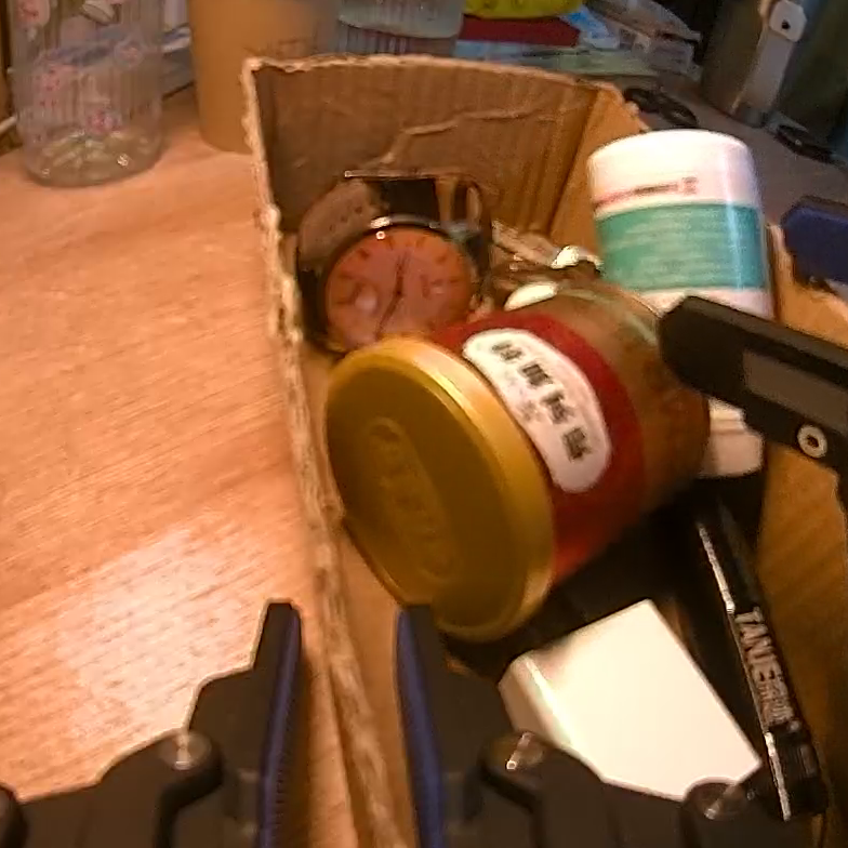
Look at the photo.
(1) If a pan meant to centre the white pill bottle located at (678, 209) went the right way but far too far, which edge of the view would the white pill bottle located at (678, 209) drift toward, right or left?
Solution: Left
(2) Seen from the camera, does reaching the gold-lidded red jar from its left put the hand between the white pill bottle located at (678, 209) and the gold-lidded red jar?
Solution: No
